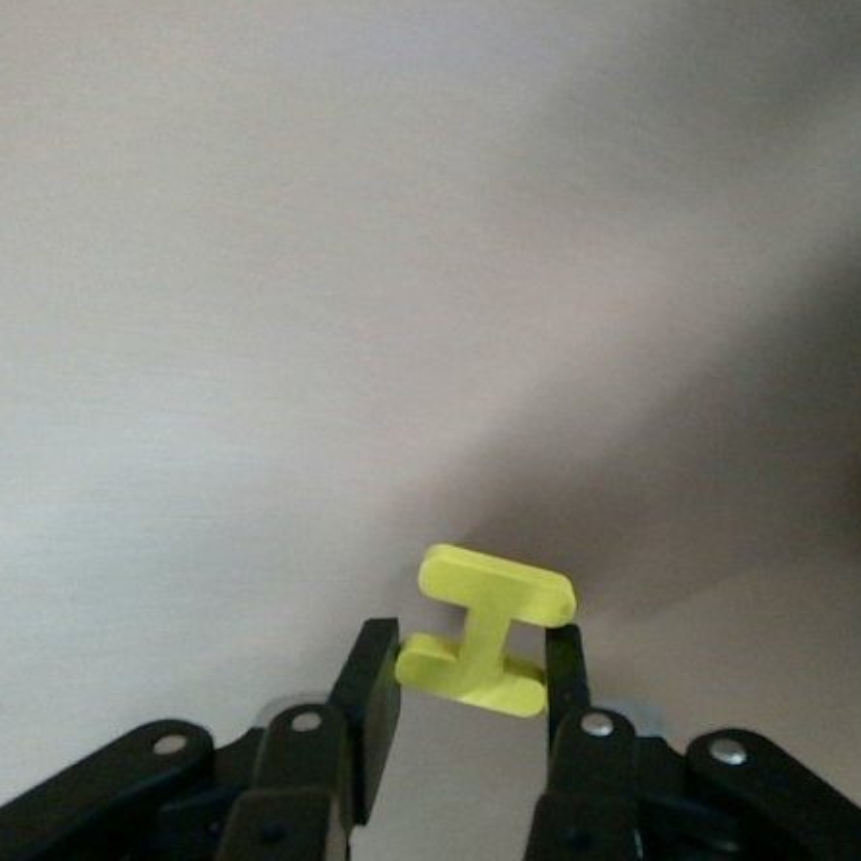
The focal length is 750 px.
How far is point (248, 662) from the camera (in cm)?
18.0
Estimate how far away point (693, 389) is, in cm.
17.2
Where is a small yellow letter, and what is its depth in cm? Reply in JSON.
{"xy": [482, 633], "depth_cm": 15.7}
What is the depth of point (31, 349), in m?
0.168
